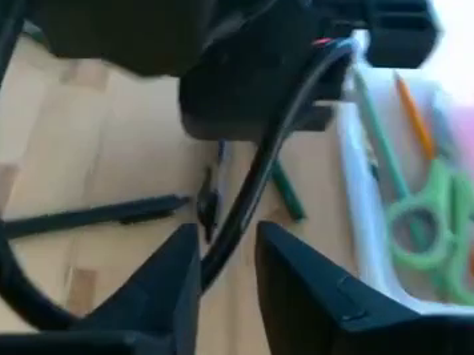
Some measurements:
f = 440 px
Which side edge of the image, right or left, would the scissors reach if pushed sideways along the longest route out?
=> left
To set a cup down as far from the scissors as possible, which side of the image should it go on, right or left?
=> left
